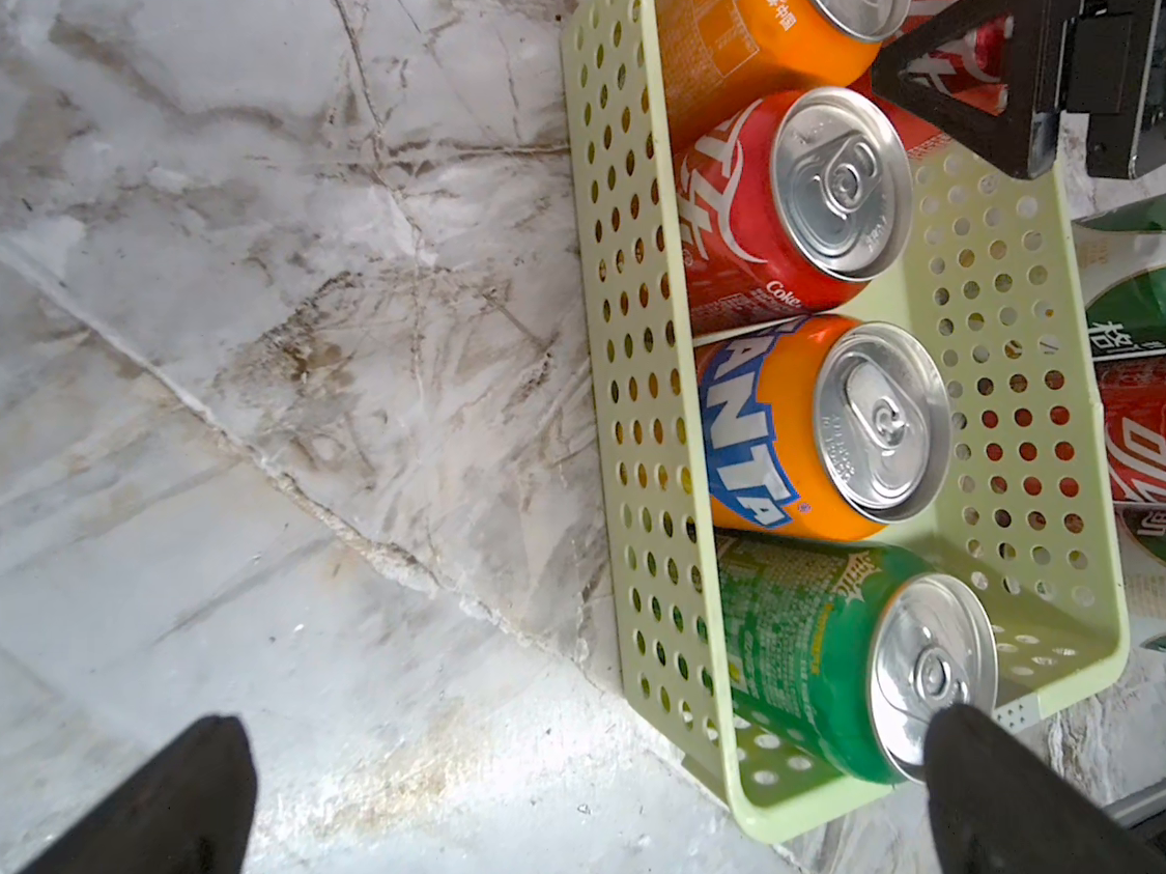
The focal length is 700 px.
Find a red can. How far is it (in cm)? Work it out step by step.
Location: (795, 188)
Edge pixels: (680, 226), (910, 180)
Apparent size = √((910 − 680)² + (226 − 180)²) = 235 px
Physical size ≈ 7.1 cm
Distance = focal length × physical size / apparent size = 700 × 7.1 / 235 = 21.1 cm
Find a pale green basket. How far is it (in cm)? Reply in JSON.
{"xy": [982, 287], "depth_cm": 34.3}
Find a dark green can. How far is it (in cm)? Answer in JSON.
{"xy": [857, 638], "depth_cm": 19.3}
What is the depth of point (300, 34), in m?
0.255
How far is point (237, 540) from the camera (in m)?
0.230
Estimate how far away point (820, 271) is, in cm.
20.1
